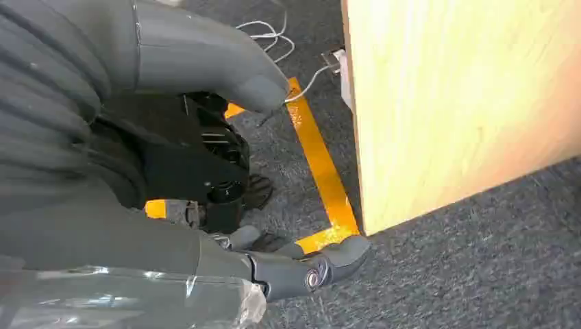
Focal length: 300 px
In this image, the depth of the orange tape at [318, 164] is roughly 0.821 m.
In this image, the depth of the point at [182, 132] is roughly 0.289 m.
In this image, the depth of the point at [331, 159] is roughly 0.823 m.
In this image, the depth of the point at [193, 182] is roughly 0.324 m.
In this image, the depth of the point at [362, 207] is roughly 0.548 m.
